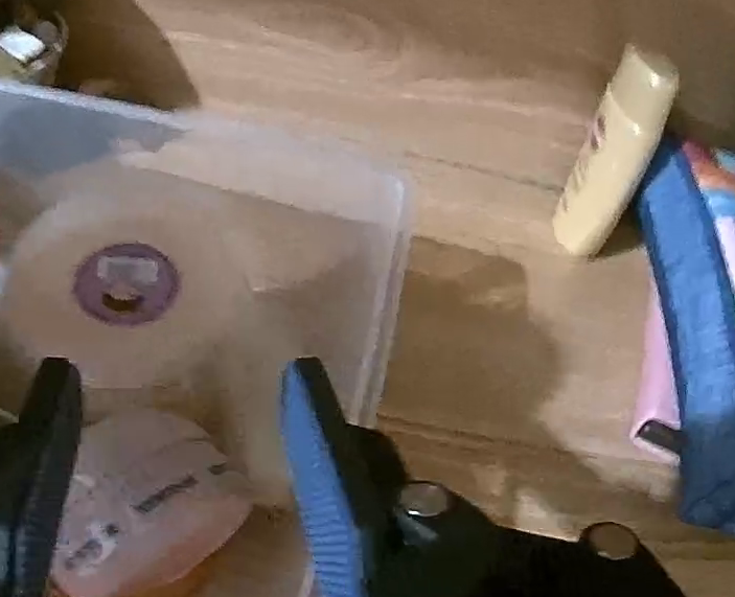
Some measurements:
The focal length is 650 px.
**What distance separates the spot at pixel [10, 160] from the camera? I need it in centimetres.**
approx. 22.6 centimeters

**what depth is the spot at pixel [529, 453] at
I need it in centimetres.**
approx. 23.5 centimeters

**What distance is there between the spot at pixel [97, 297] and the spot at pixel [643, 25]? I need it in centimetres.**
approx. 26.5 centimeters

**Depth estimate for the spot at pixel [129, 128], please. I need it in centimetres.**
approx. 20.0 centimeters

**distance from the spot at pixel [529, 453] to the spot at pixel [256, 46]? I need it in centimetres.**
approx. 22.4 centimeters

**Is the spot at pixel [643, 25] nearer the camera than the spot at pixel [97, 297] is? True or false?**
false

**Give me the range from the camera to the spot at pixel [559, 318]. I need it in centimetres.**
approx. 28.2 centimeters

